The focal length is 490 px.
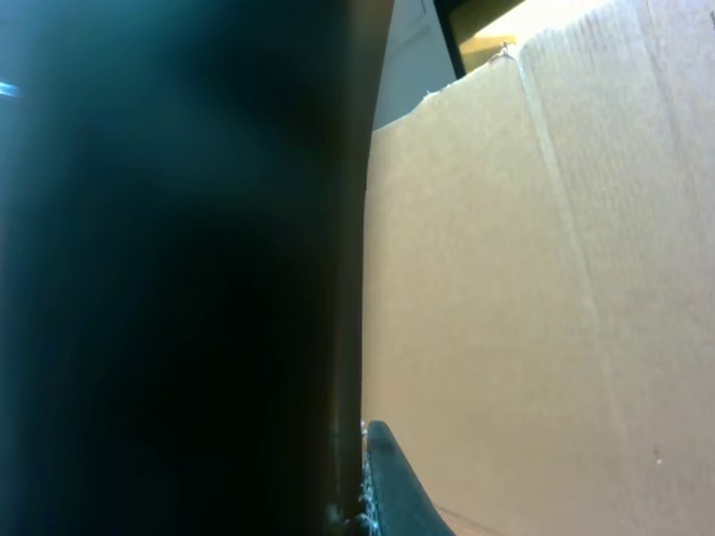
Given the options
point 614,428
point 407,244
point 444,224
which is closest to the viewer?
point 614,428

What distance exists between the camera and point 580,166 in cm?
54.8

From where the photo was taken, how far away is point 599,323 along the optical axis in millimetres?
582

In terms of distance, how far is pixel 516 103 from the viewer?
1.947ft

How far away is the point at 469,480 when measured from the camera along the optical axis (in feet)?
2.801

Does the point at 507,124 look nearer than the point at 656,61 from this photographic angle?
No

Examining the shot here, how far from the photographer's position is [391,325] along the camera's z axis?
3.048 feet

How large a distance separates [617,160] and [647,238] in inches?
3.55

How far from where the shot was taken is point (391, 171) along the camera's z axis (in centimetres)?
81.7

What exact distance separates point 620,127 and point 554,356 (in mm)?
304

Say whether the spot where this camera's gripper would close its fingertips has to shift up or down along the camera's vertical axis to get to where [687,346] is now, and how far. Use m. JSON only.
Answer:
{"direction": "down", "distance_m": 0.049}

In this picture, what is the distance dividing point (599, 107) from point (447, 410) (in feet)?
1.816

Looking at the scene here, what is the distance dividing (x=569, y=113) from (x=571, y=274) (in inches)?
7.57

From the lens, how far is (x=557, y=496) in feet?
2.305

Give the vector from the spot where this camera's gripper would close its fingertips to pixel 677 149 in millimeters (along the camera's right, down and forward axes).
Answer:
(310, -149, 368)

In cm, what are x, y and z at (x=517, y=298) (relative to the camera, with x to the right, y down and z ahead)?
(22.3, 4.3, 67.1)

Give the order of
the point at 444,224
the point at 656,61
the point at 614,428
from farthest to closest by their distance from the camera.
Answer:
the point at 444,224, the point at 614,428, the point at 656,61

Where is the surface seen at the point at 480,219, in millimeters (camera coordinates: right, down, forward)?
(175, -69, 688)

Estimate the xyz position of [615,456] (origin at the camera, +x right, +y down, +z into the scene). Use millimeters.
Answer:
(330, 240, 610)

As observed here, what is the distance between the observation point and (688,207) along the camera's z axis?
46.9 cm

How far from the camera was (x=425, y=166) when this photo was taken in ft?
2.457

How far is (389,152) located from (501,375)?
15.76 inches

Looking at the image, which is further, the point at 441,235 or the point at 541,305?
the point at 441,235

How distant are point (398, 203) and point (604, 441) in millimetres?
464

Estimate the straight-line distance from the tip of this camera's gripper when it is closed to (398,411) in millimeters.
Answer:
930

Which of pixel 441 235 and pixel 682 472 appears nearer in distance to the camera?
pixel 682 472
